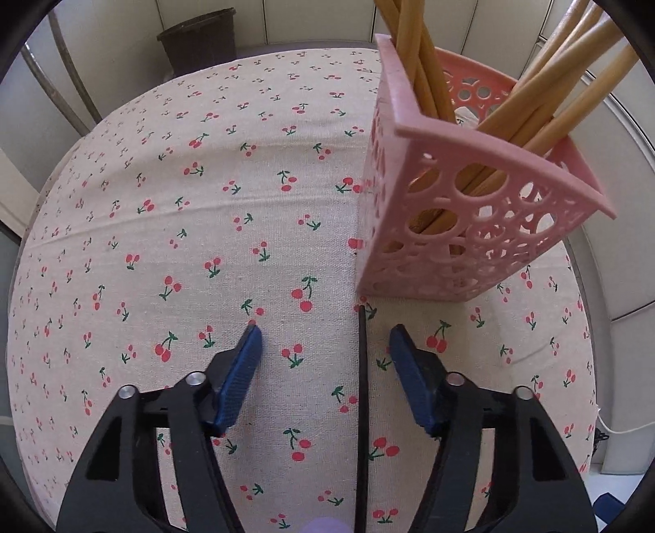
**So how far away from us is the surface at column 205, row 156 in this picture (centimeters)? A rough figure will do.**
16 cm

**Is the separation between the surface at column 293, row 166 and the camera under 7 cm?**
no

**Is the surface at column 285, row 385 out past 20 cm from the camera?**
no

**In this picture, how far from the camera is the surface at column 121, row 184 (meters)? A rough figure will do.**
0.16 m

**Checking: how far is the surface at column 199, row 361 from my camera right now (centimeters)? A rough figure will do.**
11 cm

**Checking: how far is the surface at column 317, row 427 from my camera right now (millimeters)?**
104 mm

